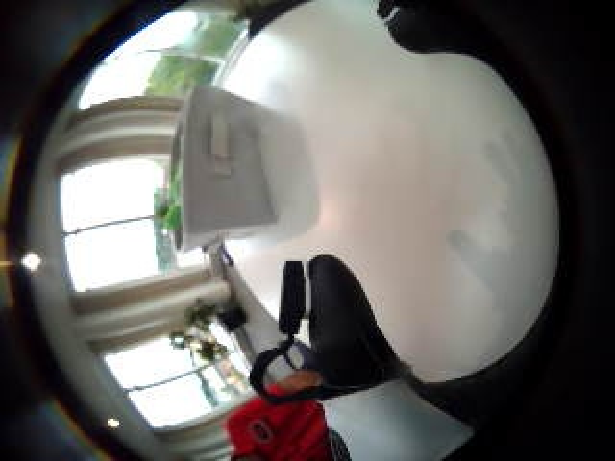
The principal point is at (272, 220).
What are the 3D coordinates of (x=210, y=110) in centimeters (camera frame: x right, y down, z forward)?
(-11.0, -19.4, 21.1)

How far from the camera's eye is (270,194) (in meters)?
0.260

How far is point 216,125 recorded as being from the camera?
0.203 metres

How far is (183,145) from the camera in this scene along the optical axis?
172 mm

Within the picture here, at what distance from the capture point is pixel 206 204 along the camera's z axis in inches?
7.23

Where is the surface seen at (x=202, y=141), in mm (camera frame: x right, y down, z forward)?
(-105, -120, 194)

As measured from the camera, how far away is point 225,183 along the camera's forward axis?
20.8 centimetres

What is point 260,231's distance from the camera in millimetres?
293

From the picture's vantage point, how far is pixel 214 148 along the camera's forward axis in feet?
0.647

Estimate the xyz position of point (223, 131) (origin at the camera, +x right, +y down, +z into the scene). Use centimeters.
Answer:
(-7.9, -14.4, 21.1)

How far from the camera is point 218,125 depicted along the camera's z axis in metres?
0.206

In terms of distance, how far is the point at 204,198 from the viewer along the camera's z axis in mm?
183
